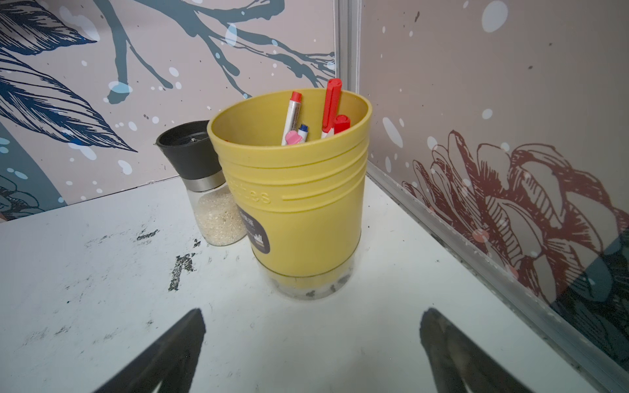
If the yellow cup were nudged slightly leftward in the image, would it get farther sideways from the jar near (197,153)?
no
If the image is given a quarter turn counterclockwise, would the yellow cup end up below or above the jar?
above
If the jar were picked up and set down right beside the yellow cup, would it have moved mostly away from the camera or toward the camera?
toward the camera
